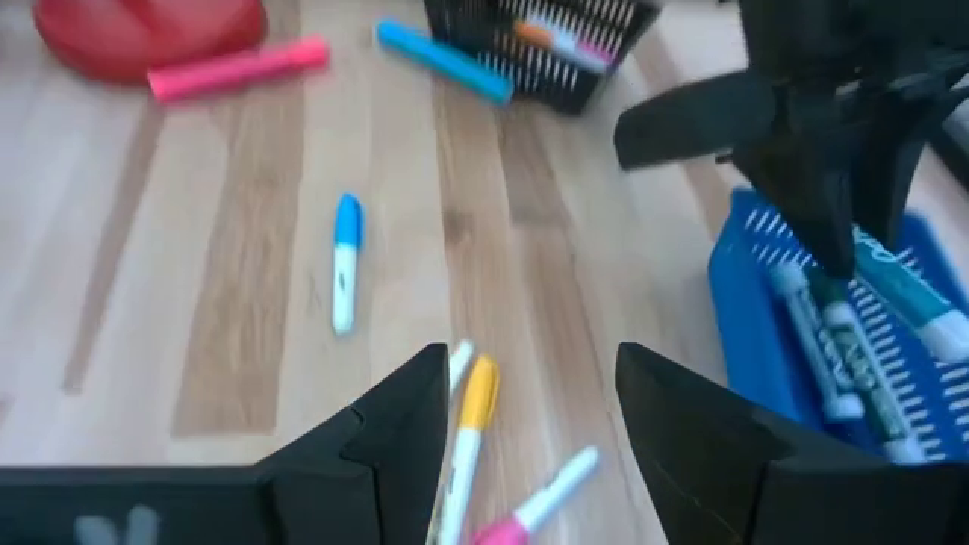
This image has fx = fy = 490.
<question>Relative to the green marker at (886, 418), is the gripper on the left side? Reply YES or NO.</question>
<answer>YES.</answer>
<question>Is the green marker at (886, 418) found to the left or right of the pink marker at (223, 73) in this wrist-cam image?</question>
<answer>Right.</answer>
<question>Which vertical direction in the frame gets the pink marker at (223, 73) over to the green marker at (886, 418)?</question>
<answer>Down.</answer>
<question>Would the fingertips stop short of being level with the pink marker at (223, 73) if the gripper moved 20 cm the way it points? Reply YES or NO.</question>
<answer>YES.</answer>
